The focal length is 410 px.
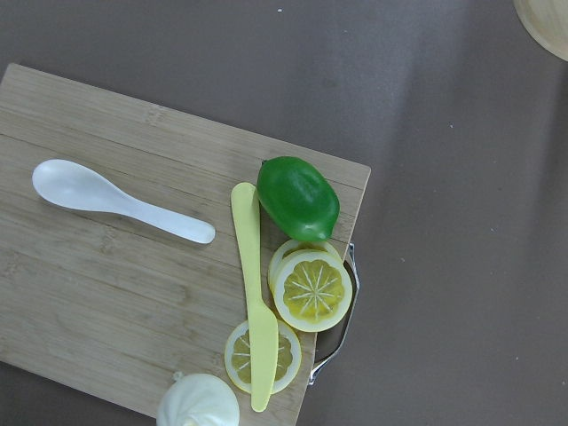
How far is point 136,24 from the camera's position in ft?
1.23

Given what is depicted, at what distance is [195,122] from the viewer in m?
0.35

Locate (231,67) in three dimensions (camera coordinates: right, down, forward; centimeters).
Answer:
(-4.8, -12.8, 36.5)

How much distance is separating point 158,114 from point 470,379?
1.097 feet

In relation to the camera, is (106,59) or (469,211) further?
(106,59)

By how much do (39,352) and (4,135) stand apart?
0.617ft

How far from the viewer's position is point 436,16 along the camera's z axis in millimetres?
362

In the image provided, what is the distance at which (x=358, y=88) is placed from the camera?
357 millimetres

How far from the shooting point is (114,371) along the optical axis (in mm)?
326

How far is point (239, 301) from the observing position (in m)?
0.33

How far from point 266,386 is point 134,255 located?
0.487 ft

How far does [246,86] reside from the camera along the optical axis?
36.2cm

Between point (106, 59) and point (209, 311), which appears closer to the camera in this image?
point (209, 311)

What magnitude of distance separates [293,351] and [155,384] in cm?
11.2

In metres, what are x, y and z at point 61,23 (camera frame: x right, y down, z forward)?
(-0.206, -0.174, 0.377)

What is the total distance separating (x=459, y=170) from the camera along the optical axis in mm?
344

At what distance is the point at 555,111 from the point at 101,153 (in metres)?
0.39

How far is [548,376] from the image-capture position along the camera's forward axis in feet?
1.05

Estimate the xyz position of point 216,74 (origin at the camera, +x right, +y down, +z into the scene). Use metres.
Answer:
(-0.060, -0.121, 0.364)

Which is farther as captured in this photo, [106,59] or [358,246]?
[106,59]
